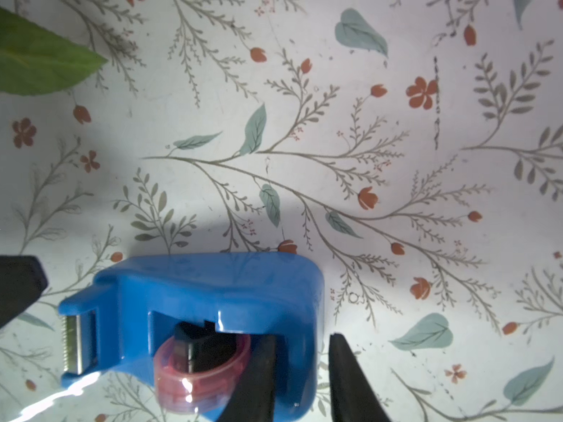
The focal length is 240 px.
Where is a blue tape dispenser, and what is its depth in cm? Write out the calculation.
Position in the image: (162, 324)
Endpoints: (64, 318), (320, 343)
Span in pixels = √((320 − 64)² + (343 − 318)²) = 257 px
Actual span ≈ 10.9 cm
Distance = focal length × actual span ÷ span in pixels = 240 × 10.9 ÷ 257 = 10.2 cm
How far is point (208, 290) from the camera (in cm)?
9.5
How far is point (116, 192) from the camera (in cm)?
14.5
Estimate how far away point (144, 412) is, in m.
0.150
